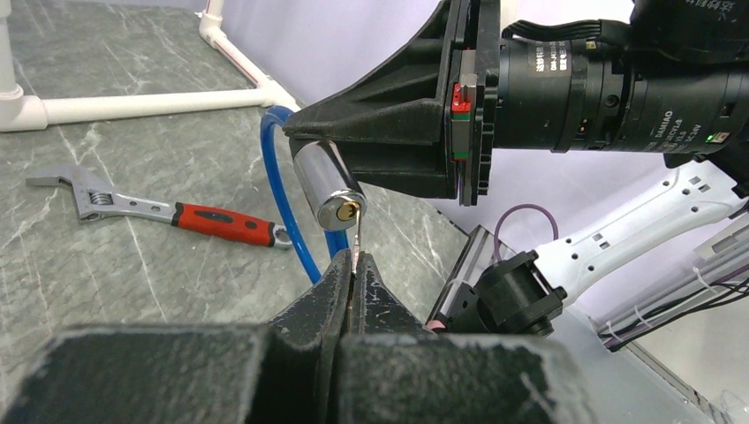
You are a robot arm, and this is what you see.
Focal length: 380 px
[request] If I poke the red handle on its right side, will it slide toward the centre of the photo?
[reply] no
[request] With equal real widths, which would appear wider in the image: the chrome cylinder at (334, 193) or the red handle?
[reply] the chrome cylinder
[request] If you ran a tape measure from the lens to each object, which of the chrome cylinder at (334, 193) or the red handle would give the larger reading?
[reply] the red handle
[request] If this image were projected onto a see-through screen, is the red handle on the right or left for viewers behind the screen?
[reply] right
